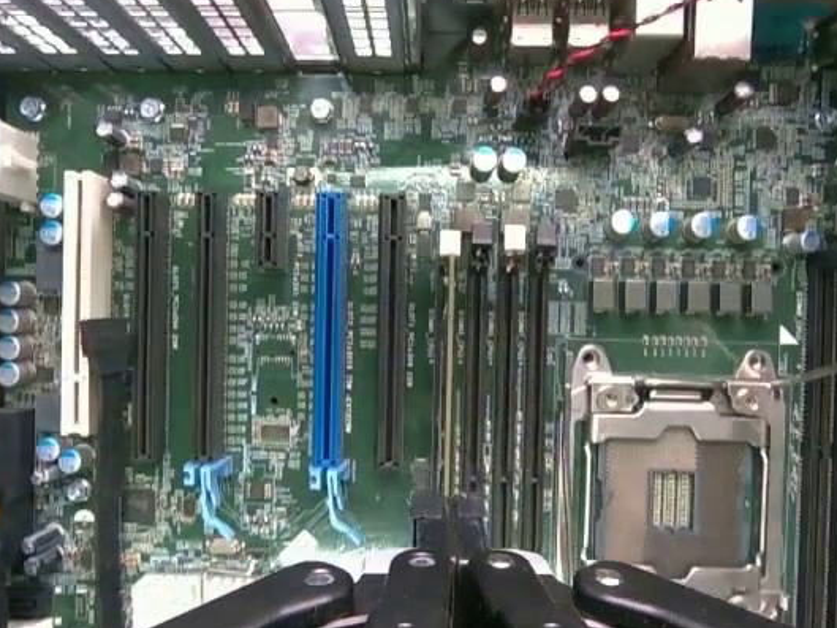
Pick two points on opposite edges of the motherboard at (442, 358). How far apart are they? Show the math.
True size ≈ 26.7 cm
Edge pixels: (14, 370), (802, 348)
Apparent size = √((802 − 14)² + (370 − 348)²) = 788 px
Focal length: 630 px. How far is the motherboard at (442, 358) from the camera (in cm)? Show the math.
Depth = focal length × true size ÷ apparent size = 630 × 26.7 ÷ 788 = 21.3 cm
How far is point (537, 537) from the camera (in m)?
0.209
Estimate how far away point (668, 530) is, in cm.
20.9
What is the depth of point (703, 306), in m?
0.203
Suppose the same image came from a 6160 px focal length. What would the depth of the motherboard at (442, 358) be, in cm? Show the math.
Depth = focal length × true size ÷ apparent size = 6160 × 26.7 ÷ 788 = 208.7 cm
